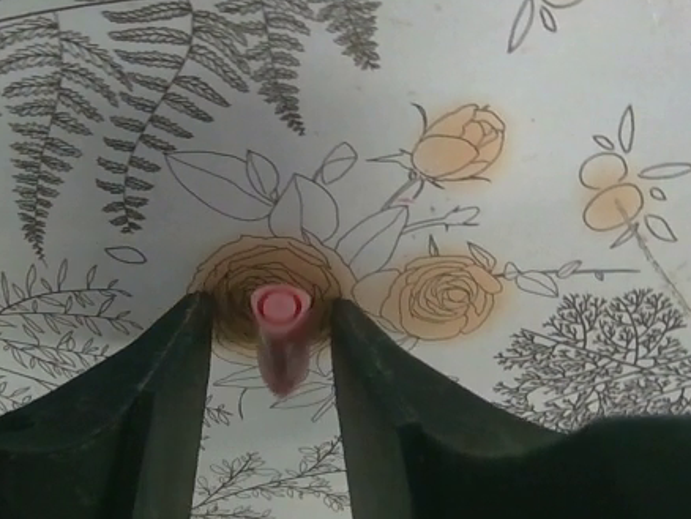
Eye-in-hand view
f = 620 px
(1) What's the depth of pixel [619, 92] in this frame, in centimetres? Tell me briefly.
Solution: About 12.6cm from the camera.
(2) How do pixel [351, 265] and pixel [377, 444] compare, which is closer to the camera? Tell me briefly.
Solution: Pixel [377, 444], by the look of it.
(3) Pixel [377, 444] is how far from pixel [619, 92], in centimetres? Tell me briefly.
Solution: Somewhere around 8.6cm.
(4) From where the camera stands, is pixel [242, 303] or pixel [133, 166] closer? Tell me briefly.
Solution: Pixel [133, 166] is the nearer one.
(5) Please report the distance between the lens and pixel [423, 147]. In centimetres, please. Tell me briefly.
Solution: Looks like 12.9cm.
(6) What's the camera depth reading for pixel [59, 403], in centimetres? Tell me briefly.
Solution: Maybe 8.0cm.
